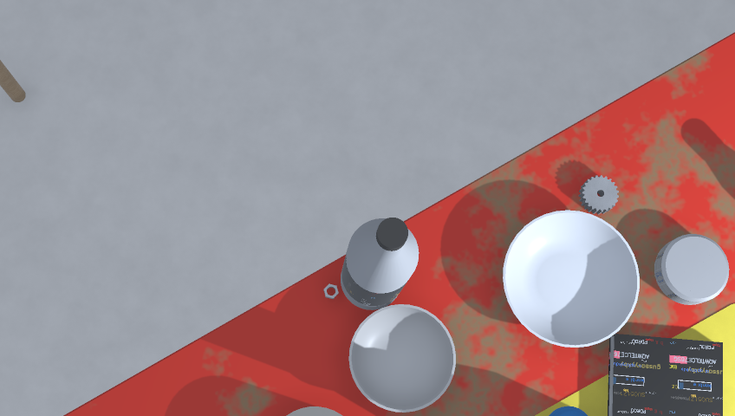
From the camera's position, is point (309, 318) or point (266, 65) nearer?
point (309, 318)

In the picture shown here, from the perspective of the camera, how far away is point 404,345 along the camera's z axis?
1.30m

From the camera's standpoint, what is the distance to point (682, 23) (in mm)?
2143

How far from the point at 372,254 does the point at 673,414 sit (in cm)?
45.7

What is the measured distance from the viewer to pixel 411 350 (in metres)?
1.30

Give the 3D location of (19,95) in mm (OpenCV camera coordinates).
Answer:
(-645, -208, 1995)

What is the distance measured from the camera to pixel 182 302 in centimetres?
196.1

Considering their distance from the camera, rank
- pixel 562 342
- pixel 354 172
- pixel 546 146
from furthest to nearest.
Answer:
pixel 354 172, pixel 546 146, pixel 562 342

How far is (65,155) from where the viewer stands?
78.95 inches

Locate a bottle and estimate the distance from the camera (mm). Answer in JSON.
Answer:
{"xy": [379, 263], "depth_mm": 1096}

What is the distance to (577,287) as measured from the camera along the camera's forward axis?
4.377 ft

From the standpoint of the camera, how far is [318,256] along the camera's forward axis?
6.547 ft

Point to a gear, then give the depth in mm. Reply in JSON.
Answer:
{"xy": [604, 192], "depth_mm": 1347}

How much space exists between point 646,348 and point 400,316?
300mm

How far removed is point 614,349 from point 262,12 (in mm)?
1086

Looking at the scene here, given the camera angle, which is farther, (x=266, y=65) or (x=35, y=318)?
(x=266, y=65)

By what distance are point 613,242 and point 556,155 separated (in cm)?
13.4

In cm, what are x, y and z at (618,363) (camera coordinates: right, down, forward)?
(30.3, 18.8, 129.8)

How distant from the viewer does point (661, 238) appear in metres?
1.36
